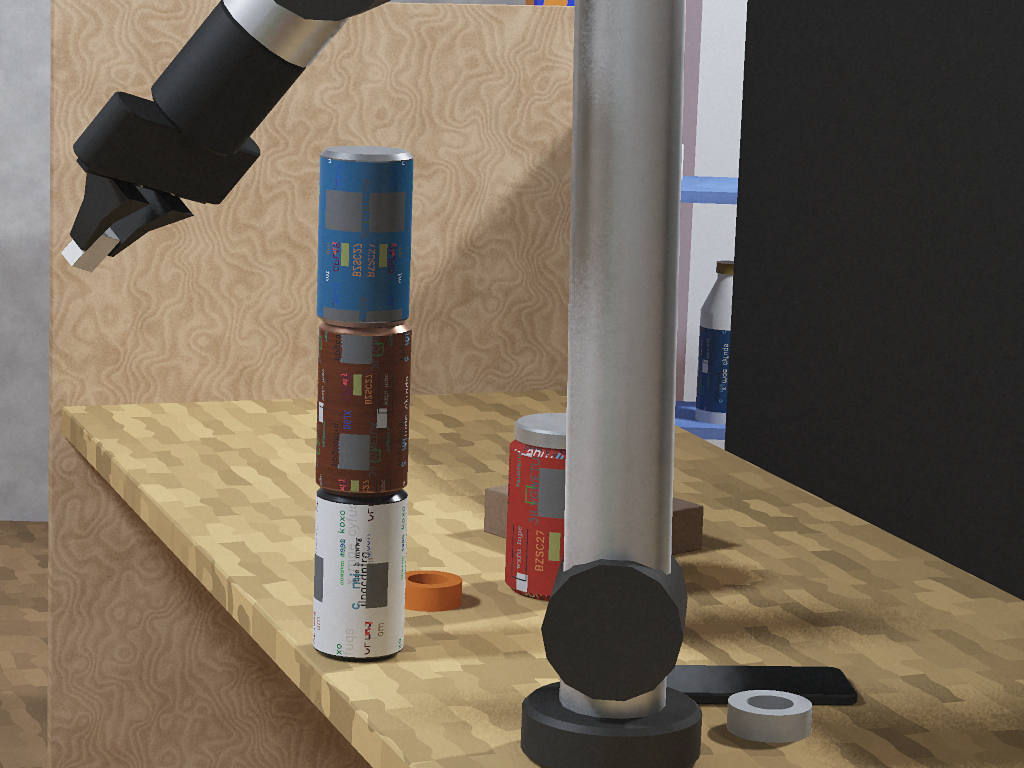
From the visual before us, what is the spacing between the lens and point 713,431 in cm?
336.1

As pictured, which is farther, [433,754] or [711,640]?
[711,640]

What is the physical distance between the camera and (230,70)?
166.7 centimetres

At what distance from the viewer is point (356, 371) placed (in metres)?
1.913

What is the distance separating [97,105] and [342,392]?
3.155 ft

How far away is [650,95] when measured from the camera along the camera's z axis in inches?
65.48

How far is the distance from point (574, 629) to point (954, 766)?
274 mm

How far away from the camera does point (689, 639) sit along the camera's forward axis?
6.716 feet

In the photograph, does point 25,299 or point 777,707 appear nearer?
point 777,707

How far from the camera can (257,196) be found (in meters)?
2.859

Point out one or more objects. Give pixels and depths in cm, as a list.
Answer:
- phone [773, 678]: 192.6 cm
- can [359, 576]: 194.1 cm

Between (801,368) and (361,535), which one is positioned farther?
(801,368)

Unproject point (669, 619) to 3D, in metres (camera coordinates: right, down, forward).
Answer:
(0.099, 0.147, 1.703)

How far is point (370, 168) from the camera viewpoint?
74.24 inches

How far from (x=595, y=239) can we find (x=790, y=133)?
1291 millimetres

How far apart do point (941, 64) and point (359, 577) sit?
96.6 centimetres

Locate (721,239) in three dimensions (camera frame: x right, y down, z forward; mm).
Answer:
(307, -211, 3983)

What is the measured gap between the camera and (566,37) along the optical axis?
9.656ft
